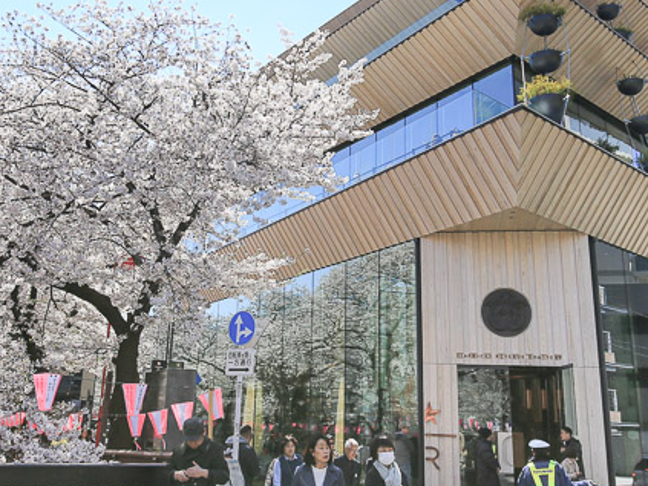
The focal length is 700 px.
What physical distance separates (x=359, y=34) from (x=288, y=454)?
49.9 ft

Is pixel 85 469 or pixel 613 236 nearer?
pixel 85 469

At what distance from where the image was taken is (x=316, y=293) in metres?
21.4

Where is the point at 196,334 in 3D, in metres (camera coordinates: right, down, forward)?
(-2.27, 1.60, 12.33)

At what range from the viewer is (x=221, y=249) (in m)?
14.3

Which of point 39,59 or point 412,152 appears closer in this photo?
point 39,59

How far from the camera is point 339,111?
15082mm

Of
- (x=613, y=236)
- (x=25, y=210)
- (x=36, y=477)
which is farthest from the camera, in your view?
(x=613, y=236)

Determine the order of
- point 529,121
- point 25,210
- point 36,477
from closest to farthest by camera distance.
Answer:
point 36,477, point 25,210, point 529,121

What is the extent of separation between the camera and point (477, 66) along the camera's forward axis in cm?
1846

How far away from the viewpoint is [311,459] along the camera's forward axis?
6668mm

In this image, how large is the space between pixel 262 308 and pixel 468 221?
28.6 ft

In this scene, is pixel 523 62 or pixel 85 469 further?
pixel 523 62

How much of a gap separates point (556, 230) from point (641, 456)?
5.65m

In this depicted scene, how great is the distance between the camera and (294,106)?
14.2 meters

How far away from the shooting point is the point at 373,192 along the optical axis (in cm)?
1922

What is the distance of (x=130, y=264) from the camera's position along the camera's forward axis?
12.7 m

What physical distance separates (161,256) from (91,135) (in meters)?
2.45

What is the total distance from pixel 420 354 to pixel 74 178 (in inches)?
400

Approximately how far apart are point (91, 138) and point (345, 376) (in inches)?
427

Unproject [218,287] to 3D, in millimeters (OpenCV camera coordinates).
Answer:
(-2052, 828, 13348)

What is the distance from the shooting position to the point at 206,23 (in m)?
13.2

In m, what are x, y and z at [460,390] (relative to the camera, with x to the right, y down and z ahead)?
(3.23, 3.49, 17.68)
